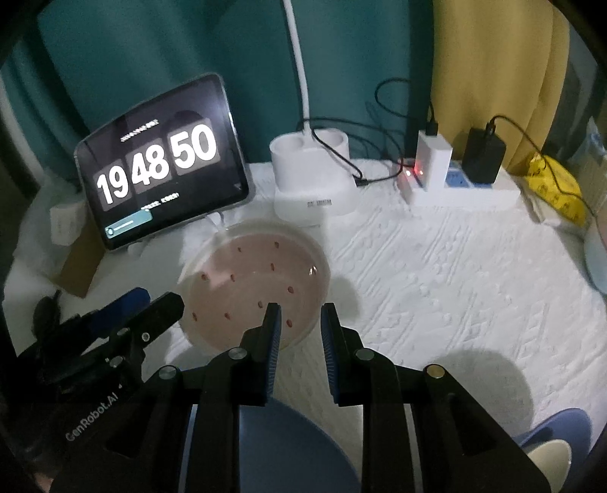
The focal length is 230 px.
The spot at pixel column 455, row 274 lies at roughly 19.7 cm from the camera.
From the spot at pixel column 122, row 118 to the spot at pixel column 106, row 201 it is 12.0 cm.
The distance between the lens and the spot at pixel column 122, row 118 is 20.7 cm.
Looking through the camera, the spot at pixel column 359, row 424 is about 13.8 cm away.
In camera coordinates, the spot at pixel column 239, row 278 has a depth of 21.9 cm.
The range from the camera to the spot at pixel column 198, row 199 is 27.1 cm.
